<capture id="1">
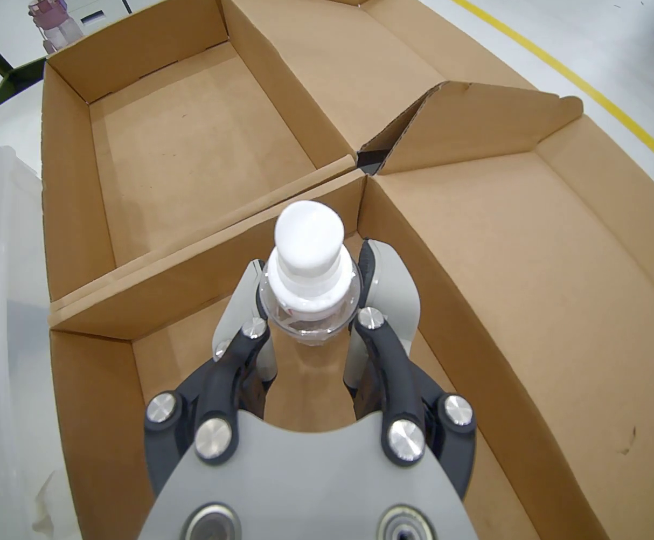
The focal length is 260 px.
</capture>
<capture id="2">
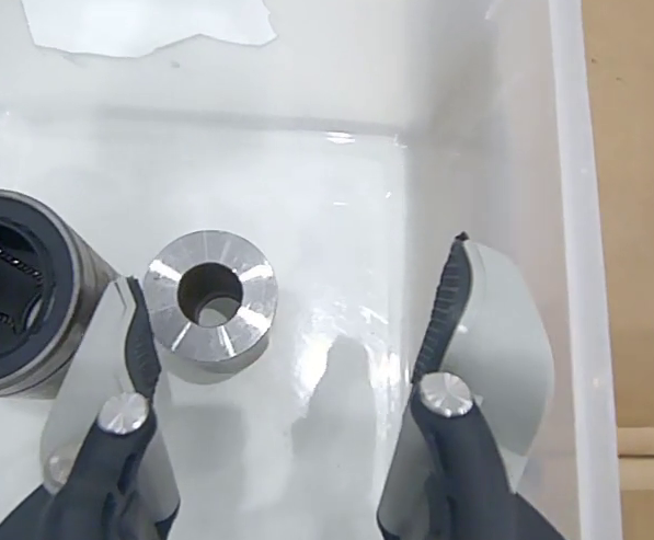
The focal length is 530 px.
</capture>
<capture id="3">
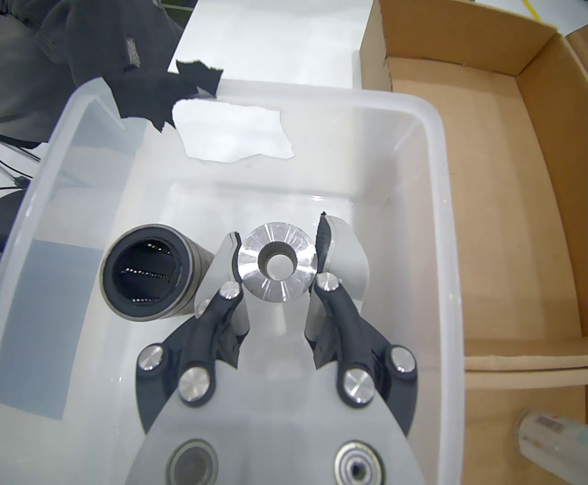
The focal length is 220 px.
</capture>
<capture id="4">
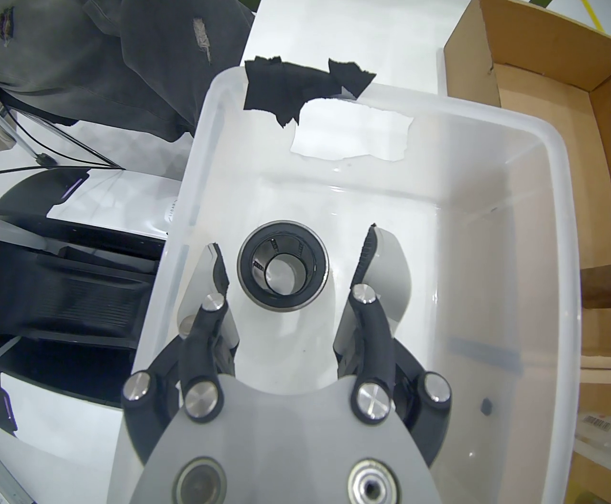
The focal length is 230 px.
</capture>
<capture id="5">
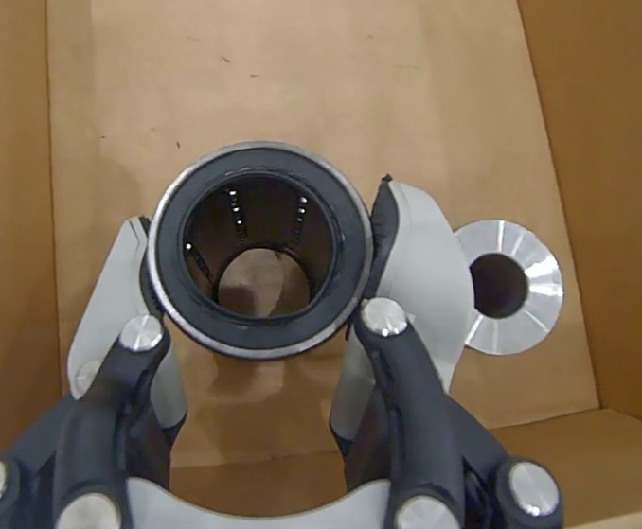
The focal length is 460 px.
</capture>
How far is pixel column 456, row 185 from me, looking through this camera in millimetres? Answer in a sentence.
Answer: Its depth is about 184mm.
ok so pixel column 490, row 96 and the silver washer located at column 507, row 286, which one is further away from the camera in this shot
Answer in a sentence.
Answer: The more distant is pixel column 490, row 96.
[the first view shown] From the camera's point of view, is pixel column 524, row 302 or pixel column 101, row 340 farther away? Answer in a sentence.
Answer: Pixel column 101, row 340 lies farther out.
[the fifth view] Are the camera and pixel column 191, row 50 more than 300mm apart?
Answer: no
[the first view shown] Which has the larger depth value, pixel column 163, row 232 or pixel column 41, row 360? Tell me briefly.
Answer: Pixel column 163, row 232, by depth.
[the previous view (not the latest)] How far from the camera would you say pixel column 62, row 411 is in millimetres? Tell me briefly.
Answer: Estimated at 362mm.
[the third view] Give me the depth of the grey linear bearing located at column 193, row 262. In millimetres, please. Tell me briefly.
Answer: Roughly 116mm from the viewpoint.
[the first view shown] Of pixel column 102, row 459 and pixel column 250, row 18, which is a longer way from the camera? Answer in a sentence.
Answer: That's pixel column 250, row 18.
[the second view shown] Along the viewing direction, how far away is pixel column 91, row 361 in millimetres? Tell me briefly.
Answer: Maybe 96mm.
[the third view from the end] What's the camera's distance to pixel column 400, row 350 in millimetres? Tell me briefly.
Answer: Depth: 70mm.
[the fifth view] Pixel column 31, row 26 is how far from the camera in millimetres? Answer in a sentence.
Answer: I'd say 151mm.
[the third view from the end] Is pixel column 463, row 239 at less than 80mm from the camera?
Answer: no
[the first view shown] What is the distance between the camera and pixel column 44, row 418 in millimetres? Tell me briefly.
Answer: 115mm from the camera.
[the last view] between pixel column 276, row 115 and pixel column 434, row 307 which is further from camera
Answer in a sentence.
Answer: The farther one is pixel column 276, row 115.
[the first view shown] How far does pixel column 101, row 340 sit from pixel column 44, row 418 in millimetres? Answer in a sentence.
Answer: That's roughly 63mm.
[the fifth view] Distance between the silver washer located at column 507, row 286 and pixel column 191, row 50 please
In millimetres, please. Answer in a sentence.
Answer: I'd say 146mm.
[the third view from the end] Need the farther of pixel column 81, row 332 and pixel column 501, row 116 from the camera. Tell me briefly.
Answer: Pixel column 501, row 116, by depth.
